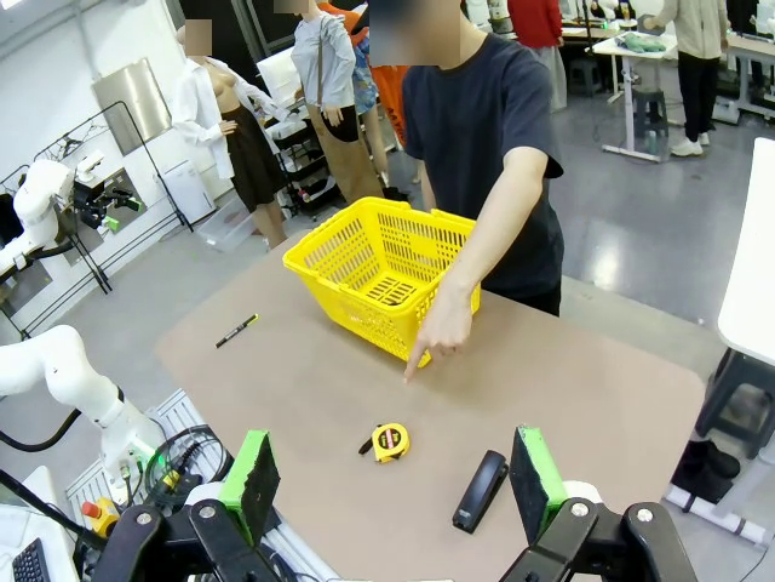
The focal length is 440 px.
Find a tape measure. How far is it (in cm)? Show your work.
Location: (388, 443)
Edges: (376, 459), (401, 427)
Size in the image = √((401 − 376)² + (459 − 427)²) = 41 px
Actual size ≈ 6.6 cm
Depth = focal length × actual size / size in the image = 440 × 6.6 / 41 = 70.8 cm
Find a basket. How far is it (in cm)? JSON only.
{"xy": [352, 292], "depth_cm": 72.1}
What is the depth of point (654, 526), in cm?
7.8
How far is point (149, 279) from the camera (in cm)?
351.8
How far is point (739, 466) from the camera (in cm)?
110.1
